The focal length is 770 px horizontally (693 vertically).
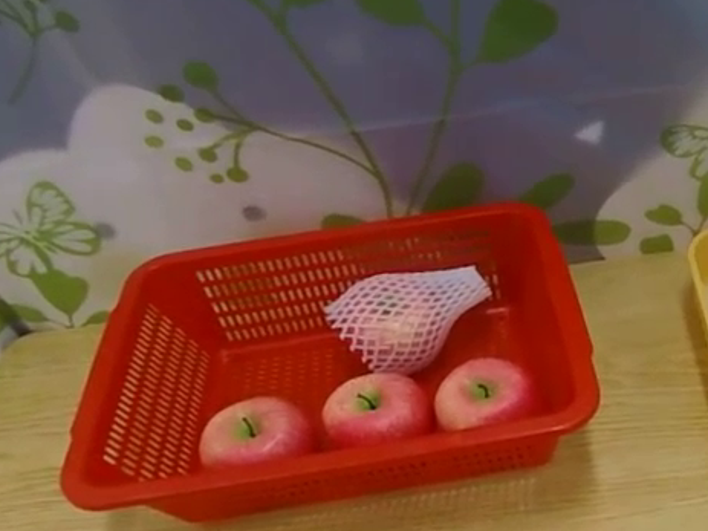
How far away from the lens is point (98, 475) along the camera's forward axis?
527 millimetres

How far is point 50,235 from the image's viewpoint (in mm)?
761

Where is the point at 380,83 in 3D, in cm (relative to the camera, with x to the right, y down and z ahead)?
(2.3, -15.1, 60.9)

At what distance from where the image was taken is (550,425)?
0.472 meters

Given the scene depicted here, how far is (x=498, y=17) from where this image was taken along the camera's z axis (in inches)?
22.17

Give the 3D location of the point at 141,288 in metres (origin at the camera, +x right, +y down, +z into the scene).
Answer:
(-0.164, 0.023, 0.674)

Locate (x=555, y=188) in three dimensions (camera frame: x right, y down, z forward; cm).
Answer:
(17.4, -7.6, 66.0)

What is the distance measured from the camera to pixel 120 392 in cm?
59.5

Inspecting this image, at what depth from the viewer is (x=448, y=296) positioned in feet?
2.041

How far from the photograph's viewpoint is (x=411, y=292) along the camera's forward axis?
62.8 cm

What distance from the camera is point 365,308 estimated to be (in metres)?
0.624

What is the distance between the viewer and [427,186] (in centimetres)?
67.6
